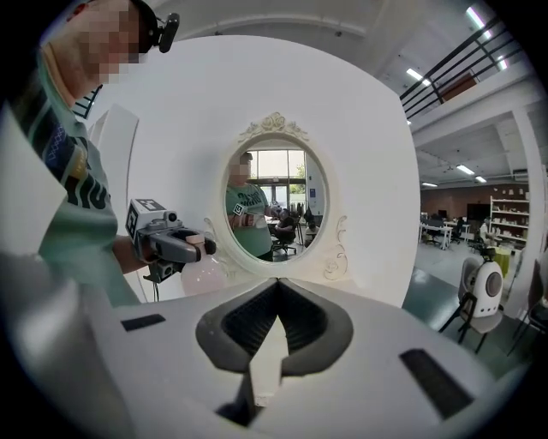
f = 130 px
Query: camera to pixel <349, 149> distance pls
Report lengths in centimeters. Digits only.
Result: 52.4
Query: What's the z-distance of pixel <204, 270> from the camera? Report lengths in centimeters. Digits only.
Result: 17.8
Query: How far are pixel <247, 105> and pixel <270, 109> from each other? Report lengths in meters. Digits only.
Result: 0.112
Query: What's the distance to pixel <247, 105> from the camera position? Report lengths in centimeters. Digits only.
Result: 49.5
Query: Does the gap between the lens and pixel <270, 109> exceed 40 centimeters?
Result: yes
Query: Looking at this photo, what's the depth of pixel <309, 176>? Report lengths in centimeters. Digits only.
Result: 56.7
